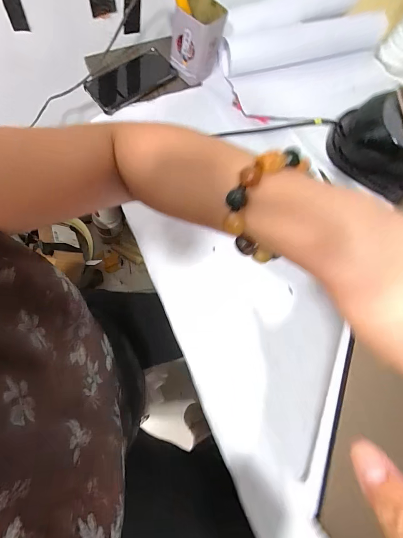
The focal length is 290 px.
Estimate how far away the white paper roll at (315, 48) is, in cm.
57.4
